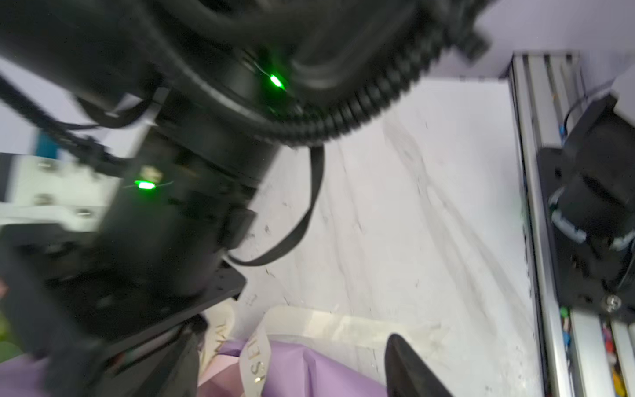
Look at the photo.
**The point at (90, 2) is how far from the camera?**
approximately 3.0 inches

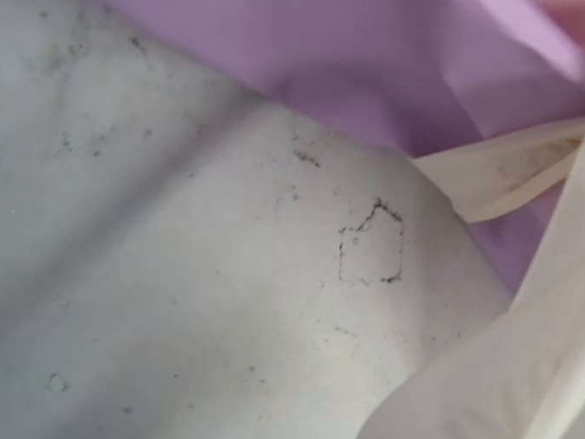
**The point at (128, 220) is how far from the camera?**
approximately 6.1 inches

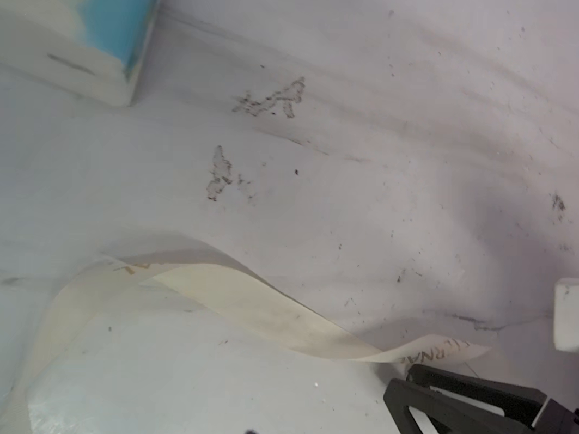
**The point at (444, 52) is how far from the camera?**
approximately 10.4 inches

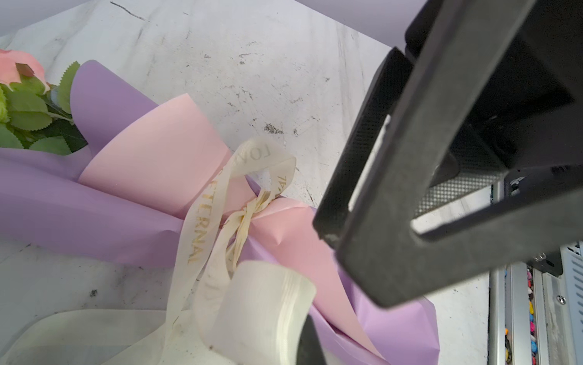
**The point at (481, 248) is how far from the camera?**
approximately 1.9 inches

